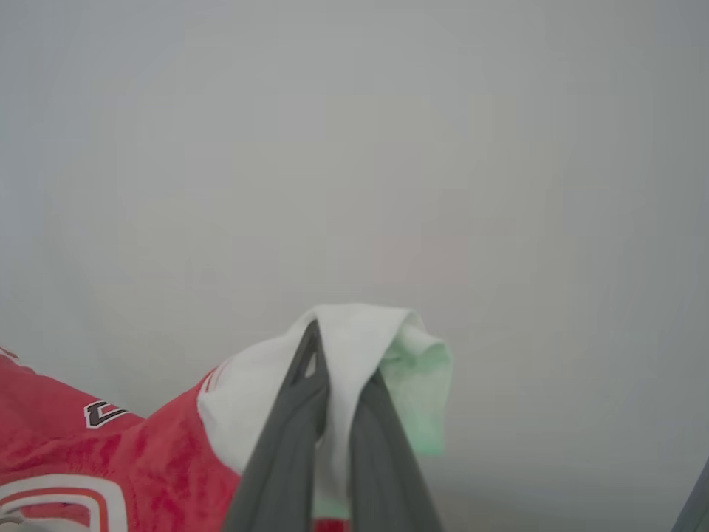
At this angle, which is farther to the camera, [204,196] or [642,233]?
[204,196]

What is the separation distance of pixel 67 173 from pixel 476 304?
0.772m

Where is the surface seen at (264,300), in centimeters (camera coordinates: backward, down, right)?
(-63.9, 6.1, -16.0)

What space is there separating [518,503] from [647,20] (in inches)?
27.86

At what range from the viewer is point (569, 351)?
1.677ft

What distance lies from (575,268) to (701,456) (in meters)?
0.332

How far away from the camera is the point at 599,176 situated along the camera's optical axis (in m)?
0.418

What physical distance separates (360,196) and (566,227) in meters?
0.255

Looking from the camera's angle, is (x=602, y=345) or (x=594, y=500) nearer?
(x=602, y=345)

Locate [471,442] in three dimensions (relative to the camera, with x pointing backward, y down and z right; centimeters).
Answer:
(-62.5, 29.4, 19.4)

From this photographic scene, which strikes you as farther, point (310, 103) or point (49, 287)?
point (49, 287)

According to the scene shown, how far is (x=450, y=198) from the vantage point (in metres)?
0.475

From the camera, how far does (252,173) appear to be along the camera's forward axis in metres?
0.542

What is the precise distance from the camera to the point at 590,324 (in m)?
0.488

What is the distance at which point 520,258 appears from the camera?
1.575 ft

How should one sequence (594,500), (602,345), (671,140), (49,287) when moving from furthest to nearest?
(49,287) > (594,500) > (602,345) > (671,140)

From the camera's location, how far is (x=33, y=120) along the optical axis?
617mm

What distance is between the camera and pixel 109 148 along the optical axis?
1.963ft

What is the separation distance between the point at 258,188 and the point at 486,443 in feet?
1.813

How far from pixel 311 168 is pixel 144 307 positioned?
51.4 centimetres

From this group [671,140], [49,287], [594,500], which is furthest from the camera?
[49,287]

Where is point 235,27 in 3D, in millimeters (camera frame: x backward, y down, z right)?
(-443, -300, -149)

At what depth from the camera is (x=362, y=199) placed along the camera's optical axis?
1.670 feet
